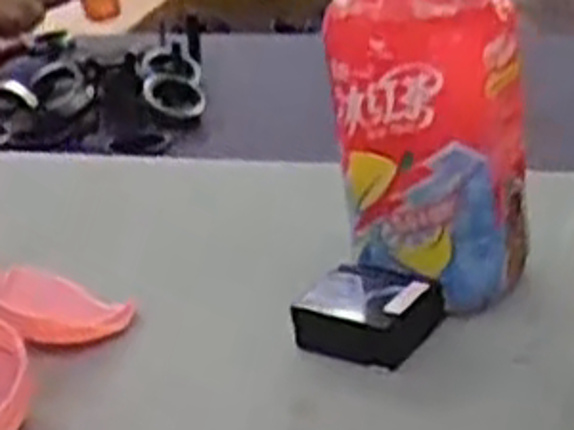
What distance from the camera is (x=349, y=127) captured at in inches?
24.88

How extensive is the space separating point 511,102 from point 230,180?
0.27 m

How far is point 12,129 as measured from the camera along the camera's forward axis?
1.41m

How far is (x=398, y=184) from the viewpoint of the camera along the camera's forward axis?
63.0 centimetres

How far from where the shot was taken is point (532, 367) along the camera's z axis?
0.61 m

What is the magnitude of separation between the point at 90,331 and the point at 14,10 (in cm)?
101.9

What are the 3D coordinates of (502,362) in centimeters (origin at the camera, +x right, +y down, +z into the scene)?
(10.9, 7.4, 61.7)

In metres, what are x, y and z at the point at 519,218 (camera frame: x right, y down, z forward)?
(0.123, 0.002, 0.649)

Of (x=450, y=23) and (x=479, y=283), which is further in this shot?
(x=479, y=283)

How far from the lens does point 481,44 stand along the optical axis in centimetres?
59.2

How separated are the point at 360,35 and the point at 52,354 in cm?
23.9

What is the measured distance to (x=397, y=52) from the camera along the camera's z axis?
0.60m

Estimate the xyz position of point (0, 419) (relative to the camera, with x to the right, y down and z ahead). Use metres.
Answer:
(-0.137, 0.099, 0.608)

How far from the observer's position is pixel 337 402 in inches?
23.98

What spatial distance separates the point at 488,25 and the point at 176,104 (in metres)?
0.84

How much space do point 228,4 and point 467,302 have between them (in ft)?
4.84

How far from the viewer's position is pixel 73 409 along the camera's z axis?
0.62 m

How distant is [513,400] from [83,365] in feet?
0.75

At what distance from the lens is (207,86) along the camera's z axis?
5.152ft
